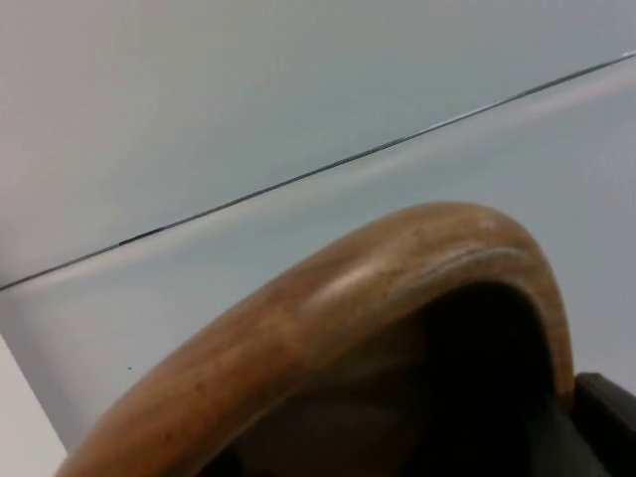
- distance camera the spot at pixel (603, 110)
- 44 cm
- If I'm looking through this camera, how far away is the spot at pixel (331, 199)?
- 50 cm
- From this vantage point, how far off is the spot at pixel (94, 164)?
- 51 cm
- Measure the straight-line distance from the spot at pixel (331, 199) to the spot at pixel (66, 308).
- 26 cm
- If I'm looking through this camera, how far away is the spot at pixel (60, 253)?
- 54 cm
- Next: the spot at pixel (66, 308) or the spot at pixel (402, 34), which is closer to the camera?
- the spot at pixel (402, 34)
